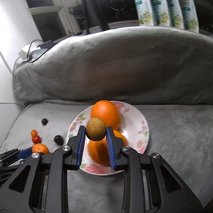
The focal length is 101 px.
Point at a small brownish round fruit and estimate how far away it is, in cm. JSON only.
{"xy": [95, 129], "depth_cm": 11.2}
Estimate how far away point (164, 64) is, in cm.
16.1
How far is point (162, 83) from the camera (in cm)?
19.5
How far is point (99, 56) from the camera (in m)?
0.194
